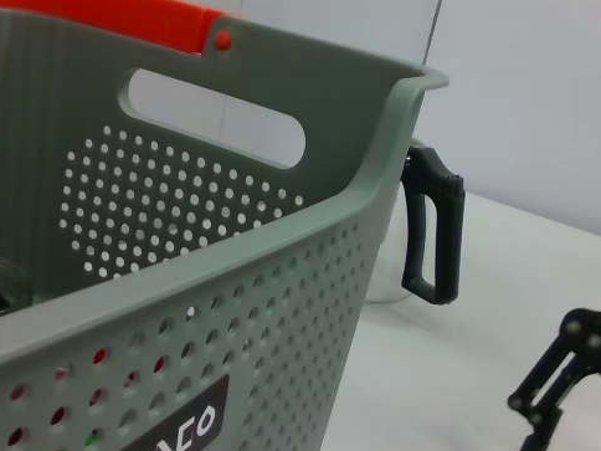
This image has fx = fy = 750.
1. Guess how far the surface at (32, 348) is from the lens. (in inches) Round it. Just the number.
5
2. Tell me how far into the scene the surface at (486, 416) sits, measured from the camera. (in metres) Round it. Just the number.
0.44
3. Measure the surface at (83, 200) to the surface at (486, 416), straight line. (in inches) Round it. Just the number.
10
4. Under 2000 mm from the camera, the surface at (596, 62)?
Yes
